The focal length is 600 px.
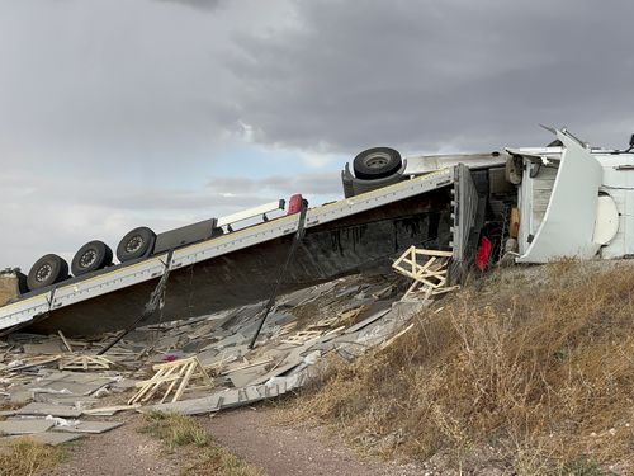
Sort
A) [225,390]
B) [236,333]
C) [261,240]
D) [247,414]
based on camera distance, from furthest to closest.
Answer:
[236,333] → [261,240] → [225,390] → [247,414]

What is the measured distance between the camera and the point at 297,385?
22.6ft

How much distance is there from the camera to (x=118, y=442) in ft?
18.4

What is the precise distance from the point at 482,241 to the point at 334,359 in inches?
182

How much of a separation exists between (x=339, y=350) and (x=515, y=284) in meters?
2.65

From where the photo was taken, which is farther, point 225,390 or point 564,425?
point 225,390

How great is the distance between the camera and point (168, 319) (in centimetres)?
1178

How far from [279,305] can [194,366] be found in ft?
15.8

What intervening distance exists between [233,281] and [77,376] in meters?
3.17

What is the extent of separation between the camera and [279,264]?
10.9 m

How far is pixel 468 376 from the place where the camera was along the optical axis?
16.9 feet

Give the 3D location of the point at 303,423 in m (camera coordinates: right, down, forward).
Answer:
(-0.13, 1.84, 5.94)

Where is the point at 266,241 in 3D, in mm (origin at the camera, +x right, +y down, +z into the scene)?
(-865, 66, 10313)

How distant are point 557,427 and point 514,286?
147 inches

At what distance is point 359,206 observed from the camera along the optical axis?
9.87 metres

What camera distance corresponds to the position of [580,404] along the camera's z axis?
4.64 m

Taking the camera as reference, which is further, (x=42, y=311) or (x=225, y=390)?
(x=42, y=311)

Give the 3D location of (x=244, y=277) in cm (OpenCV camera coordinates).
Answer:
(-135, 73, 1109)

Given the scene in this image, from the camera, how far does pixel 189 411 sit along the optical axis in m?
6.63

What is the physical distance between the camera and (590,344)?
5.61 metres

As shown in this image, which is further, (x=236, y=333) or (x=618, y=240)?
(x=236, y=333)

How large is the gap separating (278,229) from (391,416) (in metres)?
5.13

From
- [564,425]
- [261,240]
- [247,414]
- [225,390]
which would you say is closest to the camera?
[564,425]
